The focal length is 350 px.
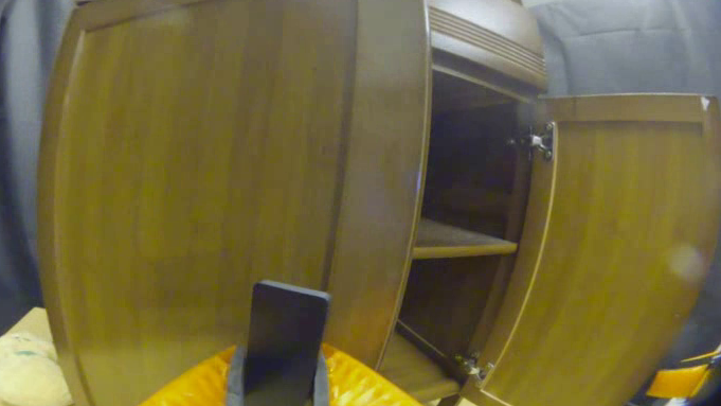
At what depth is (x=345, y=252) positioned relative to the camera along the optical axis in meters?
0.136

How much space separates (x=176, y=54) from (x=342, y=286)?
139 millimetres

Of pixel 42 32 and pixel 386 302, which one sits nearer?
pixel 386 302

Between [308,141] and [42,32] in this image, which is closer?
[308,141]

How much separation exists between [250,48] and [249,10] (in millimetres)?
23

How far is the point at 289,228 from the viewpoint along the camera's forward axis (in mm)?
135

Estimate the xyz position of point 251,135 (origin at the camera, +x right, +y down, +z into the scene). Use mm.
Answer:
(-43, -31, 129)

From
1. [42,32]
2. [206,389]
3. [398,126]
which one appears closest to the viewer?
[206,389]

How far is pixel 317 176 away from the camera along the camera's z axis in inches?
5.25

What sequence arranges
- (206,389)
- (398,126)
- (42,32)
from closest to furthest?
(206,389)
(398,126)
(42,32)

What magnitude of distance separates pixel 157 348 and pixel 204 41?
6.74 inches

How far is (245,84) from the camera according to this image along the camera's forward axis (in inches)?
5.03

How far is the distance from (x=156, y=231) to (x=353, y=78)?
0.370 feet

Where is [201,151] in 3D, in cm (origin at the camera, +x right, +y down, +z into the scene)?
(-6.5, -2.4, 12.6)

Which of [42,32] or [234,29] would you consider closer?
[234,29]

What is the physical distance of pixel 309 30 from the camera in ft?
0.416

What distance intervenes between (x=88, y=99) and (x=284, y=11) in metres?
0.111

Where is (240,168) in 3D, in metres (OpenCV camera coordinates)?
(-0.048, -0.016, 0.129)

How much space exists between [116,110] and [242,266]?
0.103 m

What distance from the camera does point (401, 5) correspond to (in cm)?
11.7

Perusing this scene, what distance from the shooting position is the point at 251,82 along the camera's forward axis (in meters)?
0.128

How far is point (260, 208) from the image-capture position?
5.18 inches

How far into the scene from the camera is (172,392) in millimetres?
84
